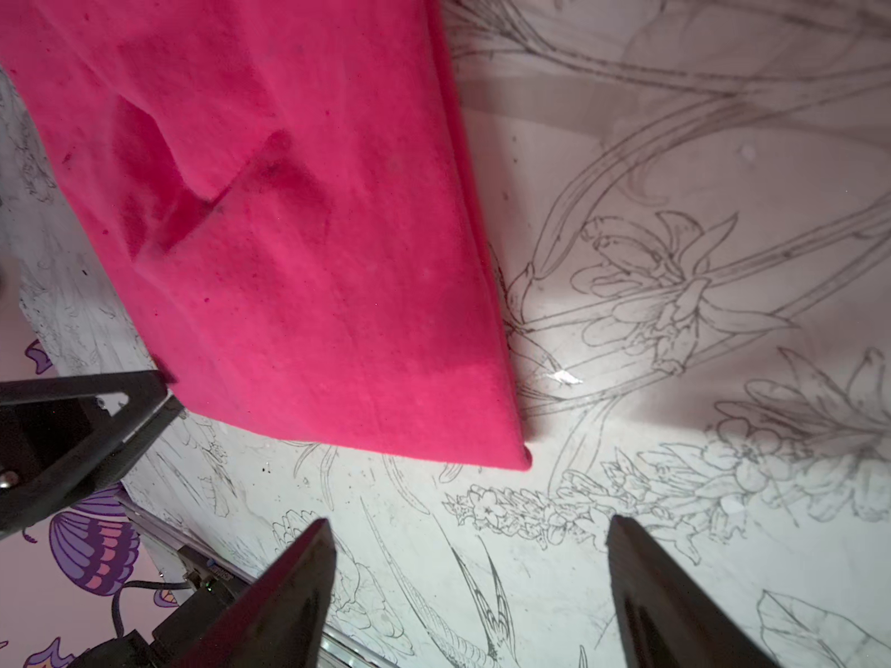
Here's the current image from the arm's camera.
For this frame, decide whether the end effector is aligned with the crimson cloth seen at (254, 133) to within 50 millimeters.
no
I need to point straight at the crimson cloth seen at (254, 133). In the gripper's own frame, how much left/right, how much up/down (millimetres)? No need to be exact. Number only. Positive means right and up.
(-71, 86)
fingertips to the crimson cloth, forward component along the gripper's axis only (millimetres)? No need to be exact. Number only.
69
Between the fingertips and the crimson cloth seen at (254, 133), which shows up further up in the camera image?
the crimson cloth seen at (254, 133)
